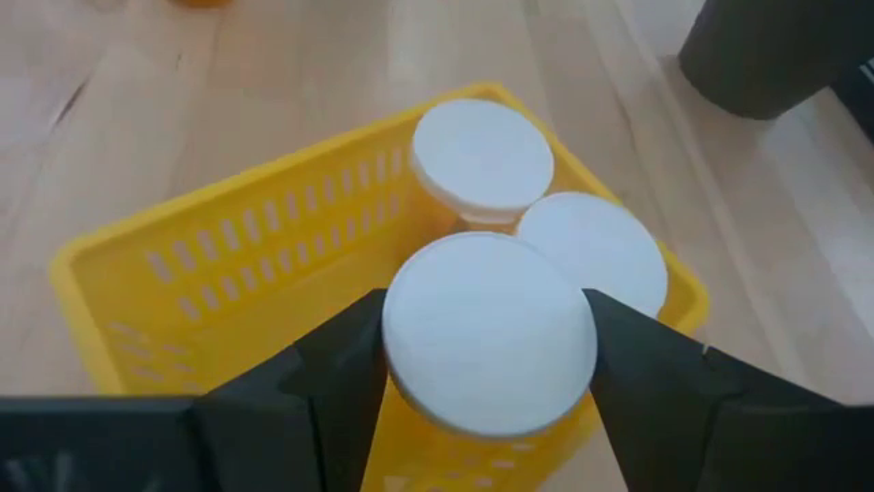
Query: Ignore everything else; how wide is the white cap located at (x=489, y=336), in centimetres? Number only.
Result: 4.7
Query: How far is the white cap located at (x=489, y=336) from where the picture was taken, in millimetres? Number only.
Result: 95
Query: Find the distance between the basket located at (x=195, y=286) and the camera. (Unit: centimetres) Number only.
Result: 14.1
